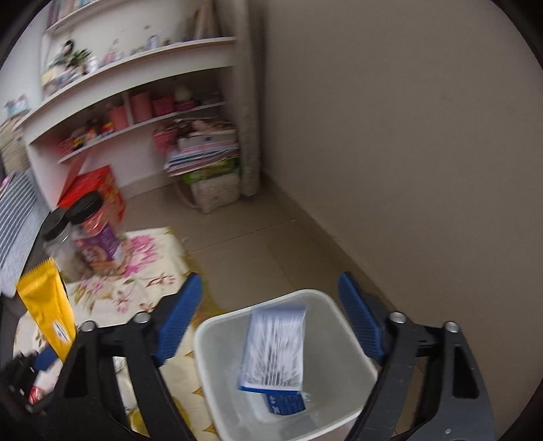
range to the surface at (299, 238) (mm) = 793
range to the surface at (370, 367) (mm) = 211
range to the surface at (358, 171) (mm) = 481
